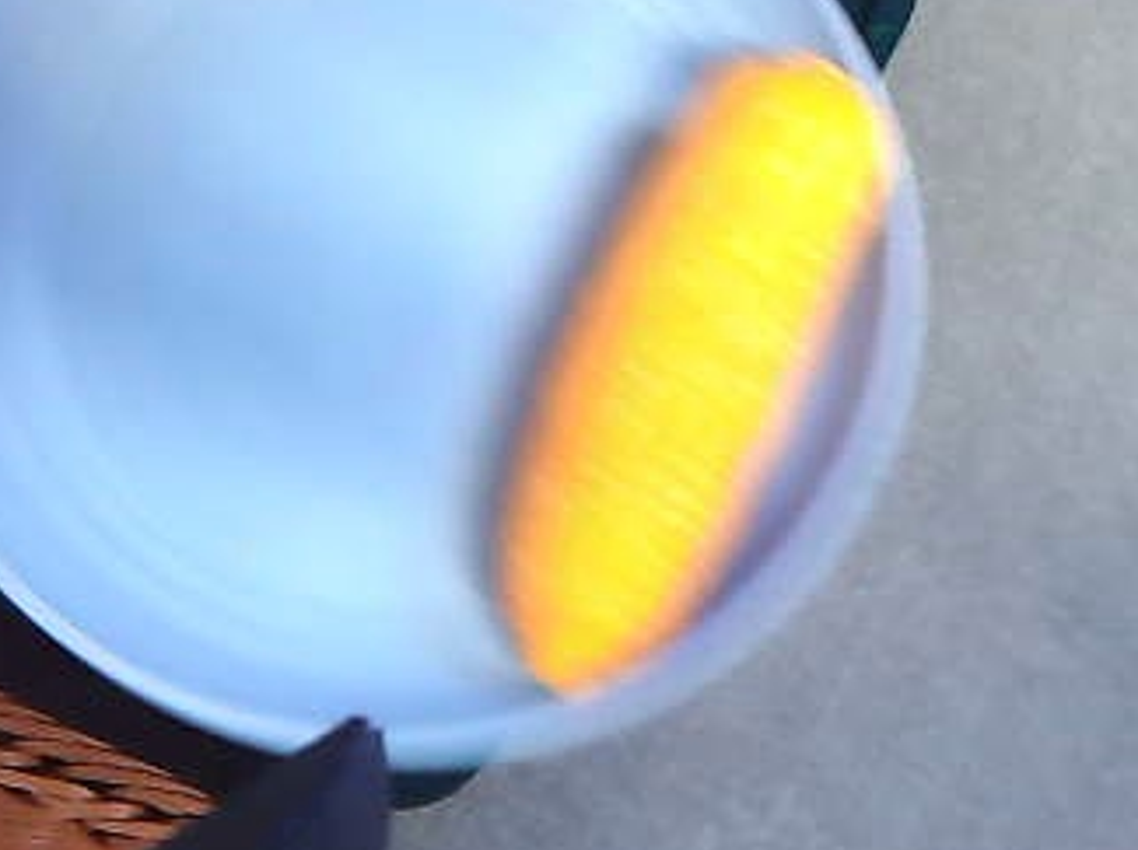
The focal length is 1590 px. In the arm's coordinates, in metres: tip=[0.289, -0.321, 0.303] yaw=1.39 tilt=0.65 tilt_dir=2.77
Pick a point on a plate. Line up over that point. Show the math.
Plate: pixel (239, 197)
Spot straight below the gripper: (635, 805)
Offset right in the picture ≈ -0.095 m
Offset up in the picture ≈ 0.135 m
Picture right, in the arm's axes = (cos(yaw), sin(yaw)) = (cos(1.39), sin(1.39)) = (0.180, 0.984)
Picture up, in the arm's axes = (-sin(yaw), cos(yaw)) = (-0.984, 0.180)
Move = offset right × picture right + offset up × picture up = -0.095 × (0.180, 0.984) + 0.135 × (-0.984, 0.180) = (-0.150, -0.069) m
Goal = tip + move = (0.289, -0.321) + (-0.150, -0.069) = (0.139, -0.390) m
Distance to move = √((-0.150)² + (-0.069)²) = 0.165 m
Lined up to begin with (within 0.02 m)? 0.165 ≥ 0.02, so no
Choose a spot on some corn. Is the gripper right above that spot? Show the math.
Corn: pixel (691, 376)
Spot straight below the gripper: (635, 805)
Offset right in the picture ≈ 0.008 m
Offset up in the picture ≈ 0.091 m
Picture right, in the arm's axes = (cos(yaw), sin(yaw)) = (cos(1.39), sin(1.39)) = (0.180, 0.984)
Picture up, in the arm's axes = (-sin(yaw), cos(yaw)) = (-0.984, 0.180)
Move = offset right × picture right + offset up × picture up = 0.008 × (0.180, 0.984) + 0.091 × (-0.984, 0.180) = (-0.088, 0.024) m
Goal = tip + move = (0.289, -0.321) + (-0.088, 0.024) = (0.201, -0.297) m
Distance to move = √((-0.088)² + 0.024²) = 0.091 m
Lined up (within 0.02 m)? 0.091 ≥ 0.02, so no
